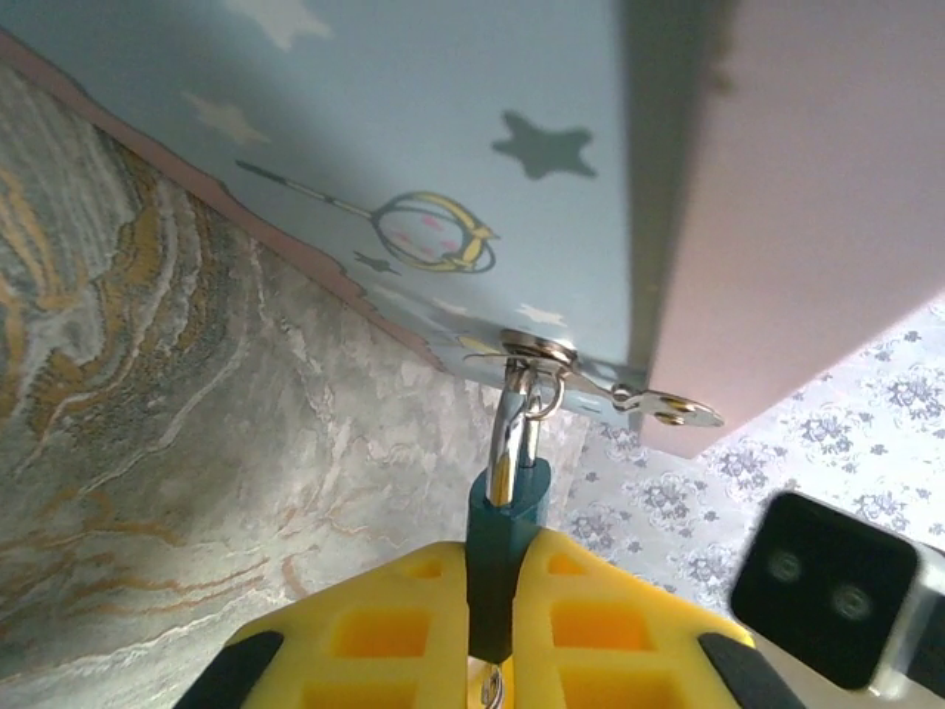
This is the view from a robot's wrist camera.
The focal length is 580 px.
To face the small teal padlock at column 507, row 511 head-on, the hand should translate 0.3 cm right and 1.7 cm up.
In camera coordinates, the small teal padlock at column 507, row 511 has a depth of 8.2 cm.
